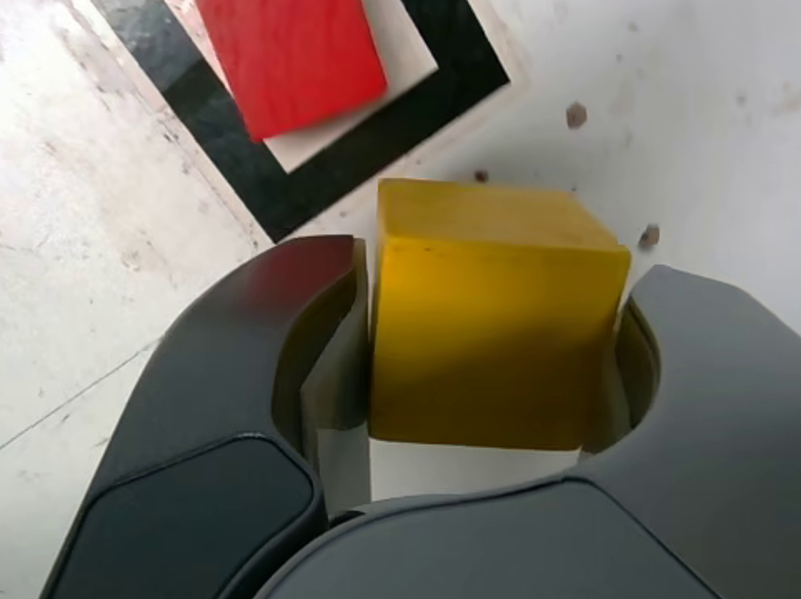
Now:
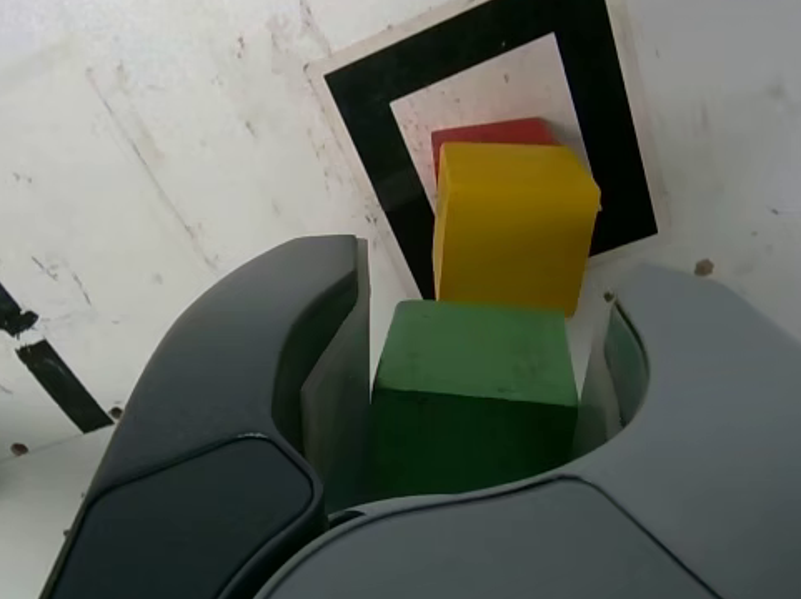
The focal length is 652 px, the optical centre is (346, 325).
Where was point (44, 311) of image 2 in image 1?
out of view
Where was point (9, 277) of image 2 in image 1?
out of view
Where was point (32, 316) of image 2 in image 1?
out of view
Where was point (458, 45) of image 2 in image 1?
out of view
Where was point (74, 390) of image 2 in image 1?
out of view
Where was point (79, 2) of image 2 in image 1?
out of view
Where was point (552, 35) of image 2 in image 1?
out of view
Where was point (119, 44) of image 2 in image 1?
out of view
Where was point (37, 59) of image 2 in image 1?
out of view
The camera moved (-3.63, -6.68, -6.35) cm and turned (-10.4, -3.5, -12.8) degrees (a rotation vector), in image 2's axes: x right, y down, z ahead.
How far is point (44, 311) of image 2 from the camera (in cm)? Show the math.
Same point in image 1: out of view, so can't triangulate
Depth ≈ 30.0 cm
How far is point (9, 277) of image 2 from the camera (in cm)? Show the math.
Same point in image 1: out of view, so can't triangulate
Depth ≈ 29.1 cm
